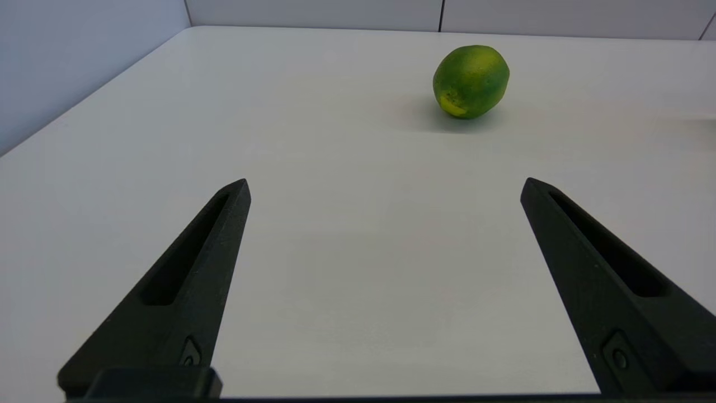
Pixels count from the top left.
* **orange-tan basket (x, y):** not in frame
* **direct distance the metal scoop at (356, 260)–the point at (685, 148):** not visible
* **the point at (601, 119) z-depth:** 14.2 inches
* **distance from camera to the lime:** 12.3 inches
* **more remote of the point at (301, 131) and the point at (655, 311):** the point at (301, 131)
